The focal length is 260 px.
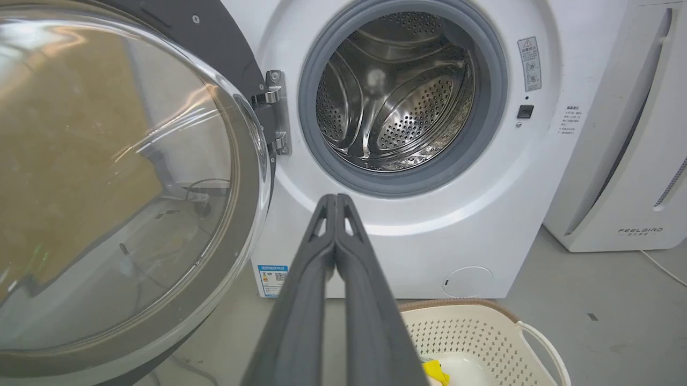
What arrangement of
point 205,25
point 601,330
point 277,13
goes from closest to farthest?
point 205,25 < point 277,13 < point 601,330

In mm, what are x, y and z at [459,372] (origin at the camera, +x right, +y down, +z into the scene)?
(236, 370, 505)

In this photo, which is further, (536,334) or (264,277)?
(264,277)

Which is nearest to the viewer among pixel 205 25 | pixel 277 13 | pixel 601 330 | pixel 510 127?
pixel 205 25

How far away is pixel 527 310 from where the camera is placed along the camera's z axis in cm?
62.7

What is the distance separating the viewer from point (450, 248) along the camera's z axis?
1.789ft

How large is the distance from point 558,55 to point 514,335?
46.2 cm

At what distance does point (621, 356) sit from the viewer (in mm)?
514

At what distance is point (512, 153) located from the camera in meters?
0.46

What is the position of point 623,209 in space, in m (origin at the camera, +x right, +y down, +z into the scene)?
(0.776, 0.062, 0.672)

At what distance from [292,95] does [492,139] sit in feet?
1.15

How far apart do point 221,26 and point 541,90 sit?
0.47 meters

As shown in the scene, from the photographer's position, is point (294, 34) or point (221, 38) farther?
point (294, 34)

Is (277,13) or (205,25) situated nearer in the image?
(205,25)

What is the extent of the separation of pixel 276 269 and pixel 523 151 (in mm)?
546

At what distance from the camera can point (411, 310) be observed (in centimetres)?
48.2

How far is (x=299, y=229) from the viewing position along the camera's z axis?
1.722 ft

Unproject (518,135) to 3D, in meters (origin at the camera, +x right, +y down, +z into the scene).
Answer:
(0.305, -0.088, 0.441)

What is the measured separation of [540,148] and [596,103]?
17.20 inches

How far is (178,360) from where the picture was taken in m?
0.54

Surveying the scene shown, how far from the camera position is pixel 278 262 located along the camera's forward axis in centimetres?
57.9

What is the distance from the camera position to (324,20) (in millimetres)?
372

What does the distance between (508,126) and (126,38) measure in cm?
50.9
